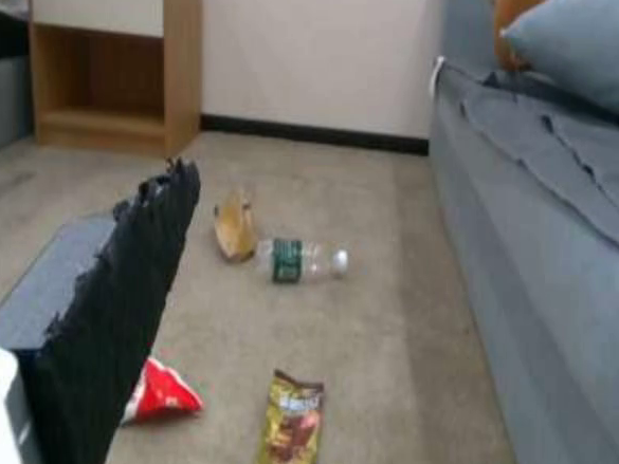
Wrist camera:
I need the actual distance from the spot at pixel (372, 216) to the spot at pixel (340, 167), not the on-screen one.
0.34 metres
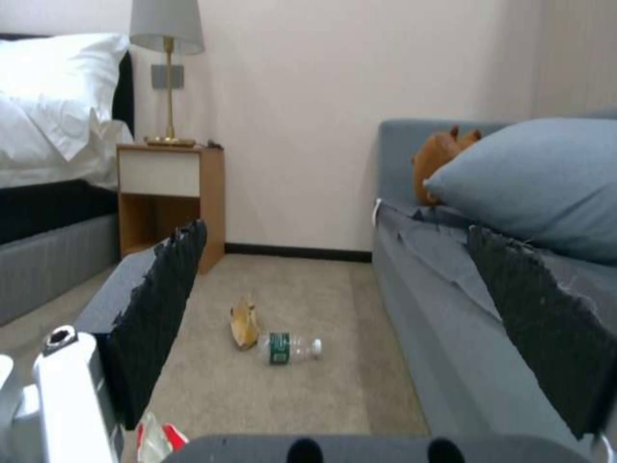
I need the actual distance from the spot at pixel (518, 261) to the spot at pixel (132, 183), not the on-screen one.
1.58 metres
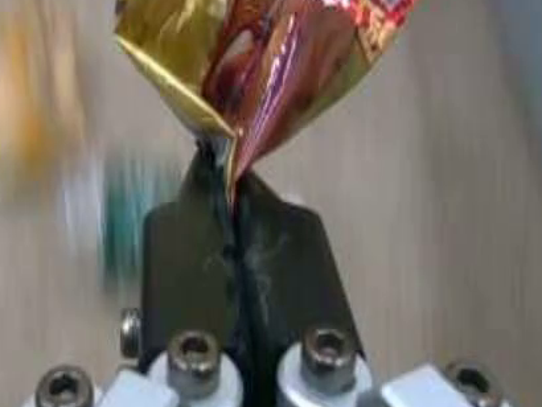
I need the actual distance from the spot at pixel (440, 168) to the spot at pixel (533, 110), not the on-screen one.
0.14 metres
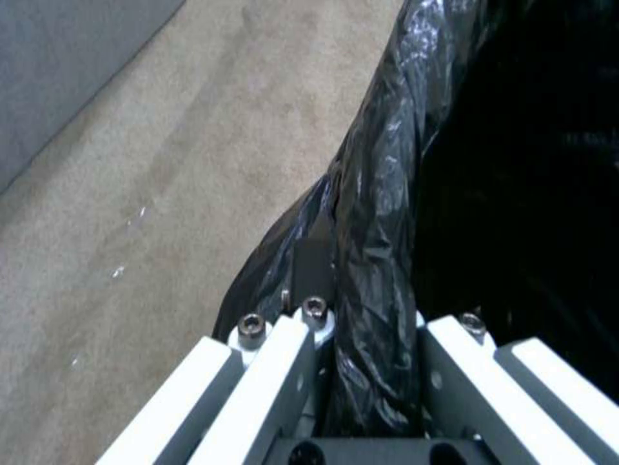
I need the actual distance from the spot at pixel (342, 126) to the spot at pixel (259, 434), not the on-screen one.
0.63 metres
